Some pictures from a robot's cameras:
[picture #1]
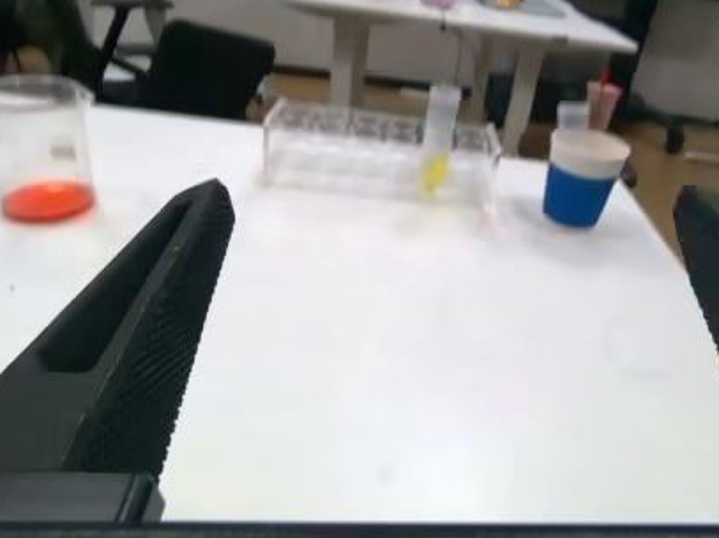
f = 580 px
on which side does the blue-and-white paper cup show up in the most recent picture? right
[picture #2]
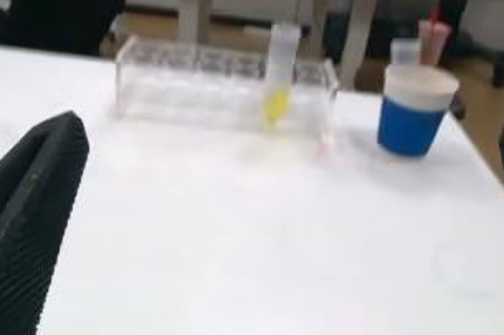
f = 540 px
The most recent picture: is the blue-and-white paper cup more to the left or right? right
